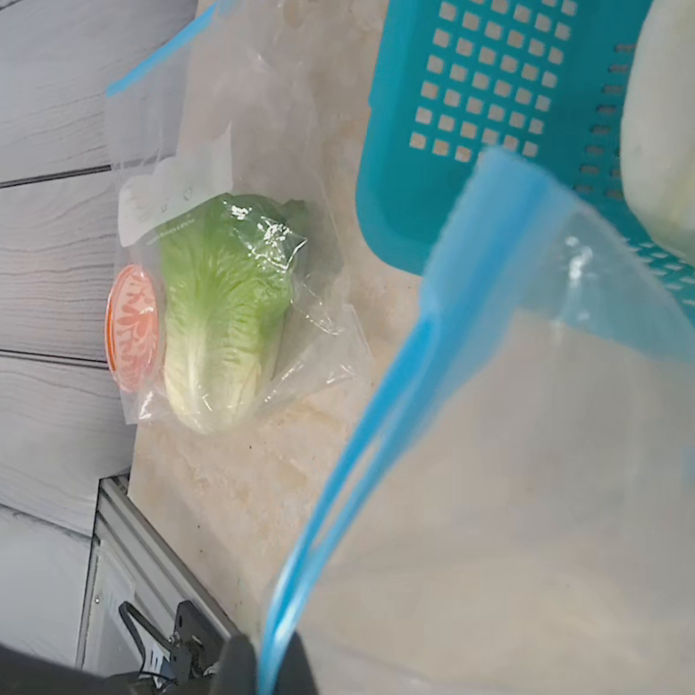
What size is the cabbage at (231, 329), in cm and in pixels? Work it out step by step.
Real size: about 15.8 cm
Edges: (231, 196), (231, 425)
Size in the image = 425 - 196 = 229 px
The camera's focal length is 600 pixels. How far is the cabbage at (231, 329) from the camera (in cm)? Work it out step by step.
Depth = focal length * real size / size in the image = 600 * 15.8 / 229 = 41.4 cm
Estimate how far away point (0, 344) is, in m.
0.605
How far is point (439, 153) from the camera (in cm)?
26.8
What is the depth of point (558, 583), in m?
0.302
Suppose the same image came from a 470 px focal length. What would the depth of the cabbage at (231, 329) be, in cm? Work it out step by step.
Depth = focal length * real size / size in the image = 470 * 15.8 / 229 = 32.4 cm
